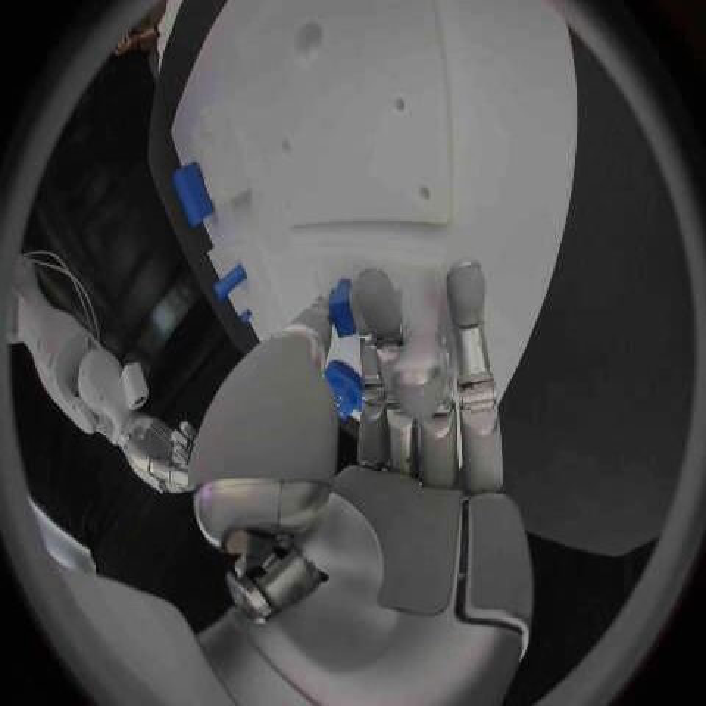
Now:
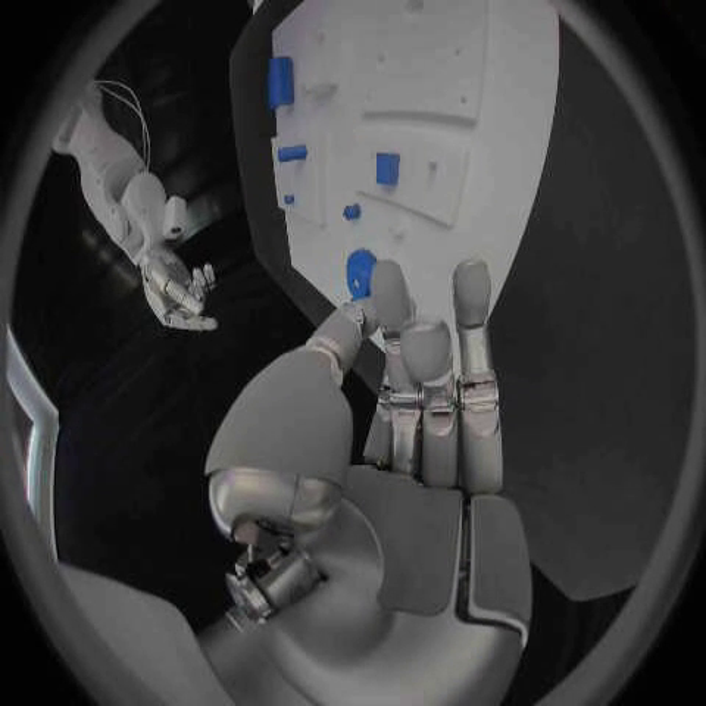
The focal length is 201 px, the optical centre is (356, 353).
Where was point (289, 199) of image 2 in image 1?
[246, 314]
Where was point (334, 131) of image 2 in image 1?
[267, 247]
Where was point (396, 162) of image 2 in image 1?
[350, 294]
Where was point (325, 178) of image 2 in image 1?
[275, 296]
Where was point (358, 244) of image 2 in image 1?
[331, 359]
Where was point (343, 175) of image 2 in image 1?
[293, 295]
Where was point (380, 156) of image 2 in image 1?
[328, 299]
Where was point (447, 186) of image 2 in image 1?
[423, 315]
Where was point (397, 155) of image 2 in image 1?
[349, 282]
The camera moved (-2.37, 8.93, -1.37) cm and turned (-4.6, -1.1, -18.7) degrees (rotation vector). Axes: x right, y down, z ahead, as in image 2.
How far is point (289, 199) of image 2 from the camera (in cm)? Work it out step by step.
In image 1: (246, 314)
Lens distortion: too large to triangulate
Estimated depth ≈ 27.9 cm
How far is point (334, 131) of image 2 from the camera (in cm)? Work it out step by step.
In image 1: (267, 247)
Lens distortion: too large to triangulate
Estimated depth ≈ 17.7 cm
